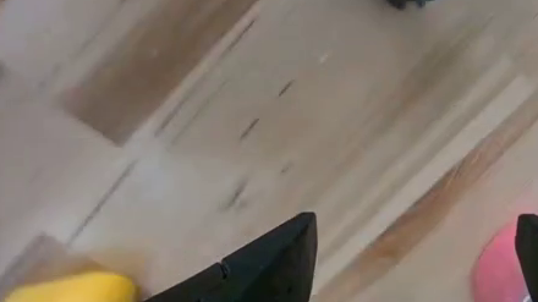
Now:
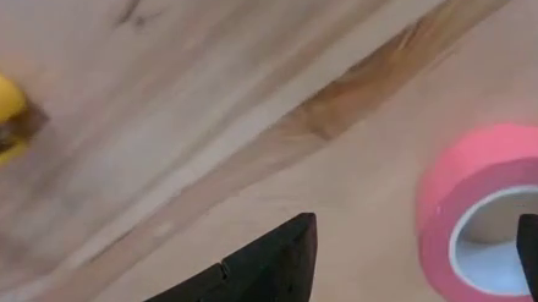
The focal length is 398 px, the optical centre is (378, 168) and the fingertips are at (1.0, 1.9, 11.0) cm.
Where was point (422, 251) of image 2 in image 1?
out of view
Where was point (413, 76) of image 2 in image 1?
[461, 197]
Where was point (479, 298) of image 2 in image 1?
out of view
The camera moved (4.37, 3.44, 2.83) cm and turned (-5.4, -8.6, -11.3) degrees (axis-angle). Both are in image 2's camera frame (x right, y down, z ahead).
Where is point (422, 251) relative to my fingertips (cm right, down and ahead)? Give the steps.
Match in image 1: out of view, so can't triangulate
Depth by eye ≈ 12.4 cm
Right of the camera = (x - centre x) × depth / focal length = (422 - 378) × 12.4 / 398 = 1.4 cm
Down from the camera = (y - centre y) × depth / focal length = (251 - 168) × 12.4 / 398 = 2.6 cm
Offset = (right, down, depth) - fingertips = (1.4, 2.6, 12.4) - (1.0, 1.9, 11.0) = (0.4, 0.7, 1.4) cm
Would closing now pinch that exact spot? maybe
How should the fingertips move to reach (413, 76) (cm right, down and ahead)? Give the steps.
Match in image 1: (461, 197)
Lens distortion: small
With the camera's turn undone = (461, 197) rotated by (5.4, 8.6, 11.3) degrees = (521, 182)
Parallax in x = 521 - 413 = 108 px
Pixels from centre = 521 - 378 = 143 px
Depth = (focal length × move right - pixels from centre × move ahead) / parallax = (398 × 4.37 - 143 × 2.83) / 108 = (1739.26 - 404.69) / 108 = 1334.57 / 108 = 12.4 cm
Right of the camera = (x - centre x) × depth / focal length = (413 - 378) × 12.4 / 398 = 1.1 cm
Down from the camera = (y - centre y) × depth / focal length = (76 - 168) × 12.4 / 398 = -2.9 cm
Offset = (right, down, depth) - fingertips = (1.1, -2.9, 12.4) - (1.0, 1.9, 11.0) = (0.1, -4.8, 1.4) cm
Would closing now pinch that exact spot? no
